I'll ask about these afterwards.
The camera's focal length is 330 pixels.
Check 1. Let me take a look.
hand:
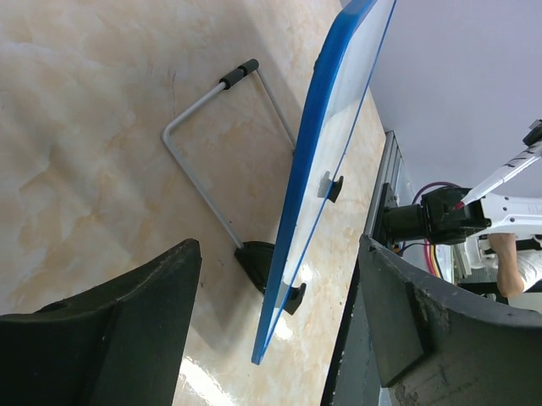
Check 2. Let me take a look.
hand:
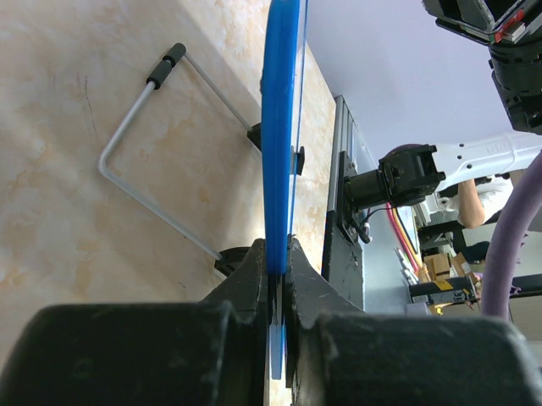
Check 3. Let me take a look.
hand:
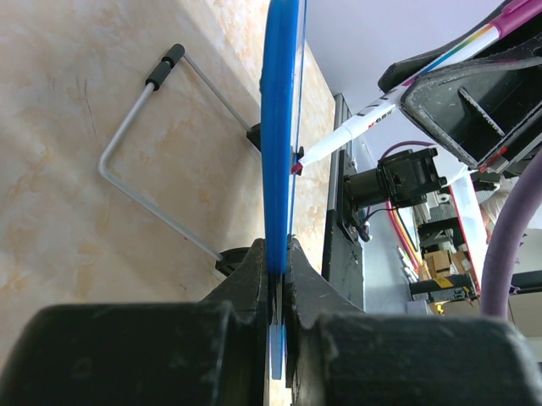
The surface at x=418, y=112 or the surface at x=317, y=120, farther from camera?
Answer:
surface at x=317, y=120
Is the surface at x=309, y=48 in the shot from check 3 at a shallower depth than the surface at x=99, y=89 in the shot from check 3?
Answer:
nope
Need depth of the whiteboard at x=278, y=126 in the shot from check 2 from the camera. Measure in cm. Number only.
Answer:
7.2
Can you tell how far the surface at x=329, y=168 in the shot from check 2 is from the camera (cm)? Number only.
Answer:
56.7
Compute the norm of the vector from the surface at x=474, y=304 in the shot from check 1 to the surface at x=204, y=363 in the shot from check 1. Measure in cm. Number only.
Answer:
18.4
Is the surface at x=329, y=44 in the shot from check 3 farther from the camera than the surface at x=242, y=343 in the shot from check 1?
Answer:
yep
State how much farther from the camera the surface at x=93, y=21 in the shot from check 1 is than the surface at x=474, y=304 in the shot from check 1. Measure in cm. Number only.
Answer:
11.2
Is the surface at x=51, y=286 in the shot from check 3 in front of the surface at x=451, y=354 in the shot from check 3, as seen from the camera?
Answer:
nope
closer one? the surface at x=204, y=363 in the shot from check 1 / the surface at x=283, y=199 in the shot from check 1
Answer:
surface at x=204, y=363 in the shot from check 1
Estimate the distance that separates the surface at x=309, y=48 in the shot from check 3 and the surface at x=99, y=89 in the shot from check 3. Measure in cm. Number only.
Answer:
54.5
